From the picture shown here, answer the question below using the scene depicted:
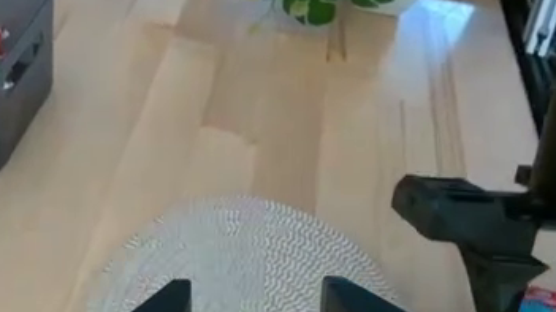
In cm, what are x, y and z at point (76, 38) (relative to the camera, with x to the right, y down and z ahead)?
(-17.6, -10.3, 43.8)

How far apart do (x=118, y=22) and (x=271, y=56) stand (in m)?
0.14

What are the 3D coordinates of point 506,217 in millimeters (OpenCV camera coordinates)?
(108, 31, 266)

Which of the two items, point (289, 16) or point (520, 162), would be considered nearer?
point (520, 162)

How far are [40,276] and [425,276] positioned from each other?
0.820 ft

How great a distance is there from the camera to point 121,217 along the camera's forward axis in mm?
329

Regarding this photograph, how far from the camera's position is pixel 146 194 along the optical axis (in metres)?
0.35

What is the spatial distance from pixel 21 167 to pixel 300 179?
201 mm

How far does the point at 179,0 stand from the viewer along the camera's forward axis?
0.51m

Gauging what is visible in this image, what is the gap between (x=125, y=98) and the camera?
403mm

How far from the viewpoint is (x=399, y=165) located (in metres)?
0.42

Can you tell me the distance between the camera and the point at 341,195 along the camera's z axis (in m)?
0.39

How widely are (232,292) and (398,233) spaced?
134 mm

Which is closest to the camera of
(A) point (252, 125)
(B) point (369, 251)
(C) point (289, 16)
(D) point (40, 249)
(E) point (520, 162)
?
(D) point (40, 249)

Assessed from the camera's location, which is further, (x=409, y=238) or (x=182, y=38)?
(x=182, y=38)

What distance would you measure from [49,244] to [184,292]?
9.64 inches

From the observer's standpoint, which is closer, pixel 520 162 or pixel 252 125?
pixel 252 125

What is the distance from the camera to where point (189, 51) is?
45.9 centimetres

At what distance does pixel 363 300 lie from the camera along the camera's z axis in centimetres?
9.1

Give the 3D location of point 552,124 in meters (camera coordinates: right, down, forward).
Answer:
(0.131, -0.014, 0.276)

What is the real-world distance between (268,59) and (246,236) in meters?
0.20

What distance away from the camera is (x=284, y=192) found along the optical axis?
376 mm

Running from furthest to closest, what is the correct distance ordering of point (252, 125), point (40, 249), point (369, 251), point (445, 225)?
1. point (252, 125)
2. point (369, 251)
3. point (40, 249)
4. point (445, 225)
